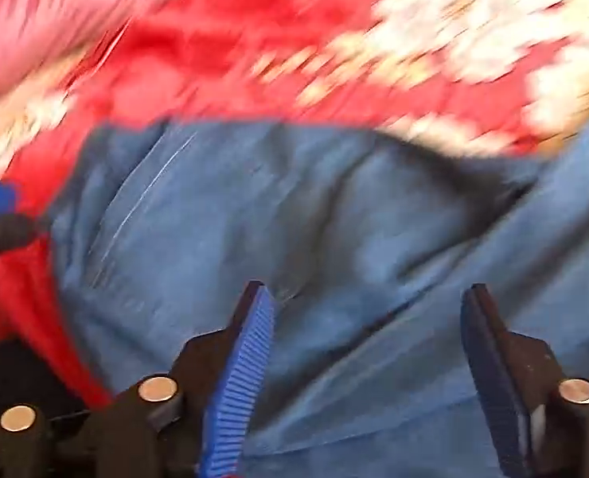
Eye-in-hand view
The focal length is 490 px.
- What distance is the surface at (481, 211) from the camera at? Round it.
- 21cm
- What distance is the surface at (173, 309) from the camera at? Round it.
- 24cm
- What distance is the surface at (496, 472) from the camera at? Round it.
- 16cm
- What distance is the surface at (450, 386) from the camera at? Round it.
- 18cm
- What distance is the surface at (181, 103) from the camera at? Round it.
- 40cm
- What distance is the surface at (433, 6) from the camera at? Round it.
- 36cm
